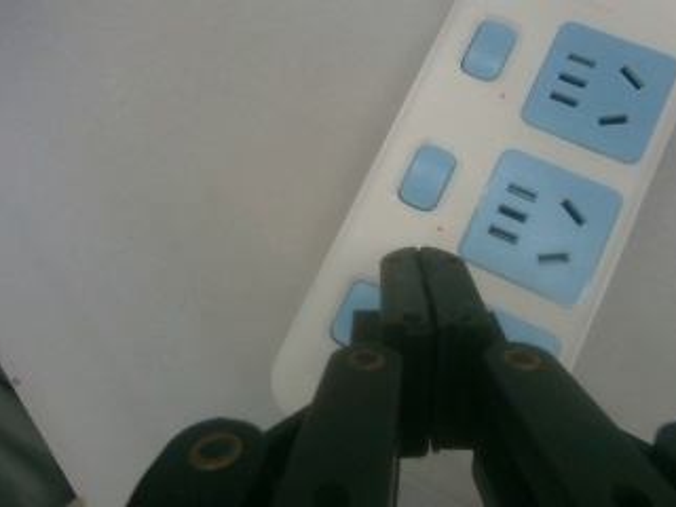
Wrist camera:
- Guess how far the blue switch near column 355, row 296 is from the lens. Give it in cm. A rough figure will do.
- 12cm
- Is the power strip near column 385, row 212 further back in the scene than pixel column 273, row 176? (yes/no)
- no
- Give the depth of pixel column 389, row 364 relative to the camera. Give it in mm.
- 70mm
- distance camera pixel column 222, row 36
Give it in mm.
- 176mm
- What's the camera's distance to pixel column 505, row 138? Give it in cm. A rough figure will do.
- 12cm
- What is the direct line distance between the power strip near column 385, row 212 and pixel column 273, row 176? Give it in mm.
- 55mm
